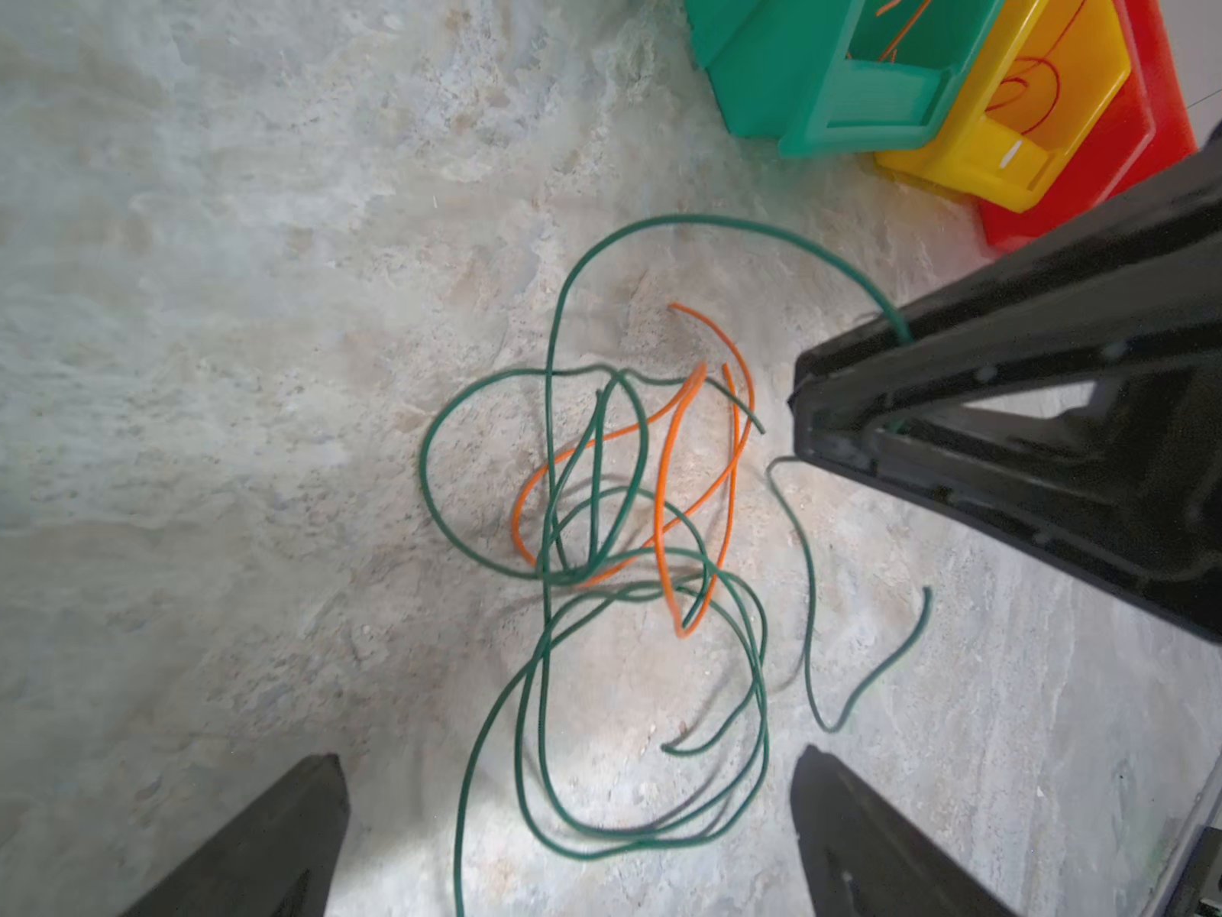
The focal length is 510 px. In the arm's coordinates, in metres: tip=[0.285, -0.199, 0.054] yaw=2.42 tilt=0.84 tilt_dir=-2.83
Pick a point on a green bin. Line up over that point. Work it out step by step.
Green bin: at (808, 81)
Going straight down, the gripper lands at: (487, 725)
Gap right in the picture ≈ 0.096 m
Gap up in the picture ≈ 0.198 m
Picture right, in the arm's axes = (cos(yaw), sin(yaw)) = (cos(2.42), sin(2.42)) = (-0.751, 0.661)
Picture up, in the arm's axes = (-sin(yaw), cos(yaw)) = (-0.661, -0.751)
Move = gap right · picture right + gap up · picture up = 0.096 · (-0.751, 0.661) + 0.198 · (-0.661, -0.751) = (-0.203, -0.085) m
New position = tip + move = (0.285, -0.199) + (-0.203, -0.085) = (0.082, -0.284) m
Distance to move = √((-0.203)² + (-0.085)²) = 0.220 m
Lined up to begin with (within 0.02 m)? 0.220 ≥ 0.02, so no
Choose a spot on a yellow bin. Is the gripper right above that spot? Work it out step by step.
Yellow bin: at (1052, 68)
Going straight down, the gripper lands at: (487, 725)
Gap right in the picture ≈ 0.292 m
Gap up in the picture ≈ 0.295 m
Picture right, in the arm's axes = (cos(yaw), sin(yaw)) = (cos(2.42), sin(2.42)) = (-0.751, 0.661)
Picture up, in the arm's axes = (-sin(yaw), cos(yaw)) = (-0.661, -0.751)
Move = gap right · picture right + gap up · picture up = 0.292 · (-0.751, 0.661) + 0.295 · (-0.661, -0.751) = (-0.414, -0.029) m
New position = tip + move = (0.285, -0.199) + (-0.414, -0.029) = (-0.129, -0.228) m
Distance to move = √((-0.414)² + (-0.029)²) = 0.415 m
Lined up (within 0.02 m)? 0.415 ≥ 0.02, so no
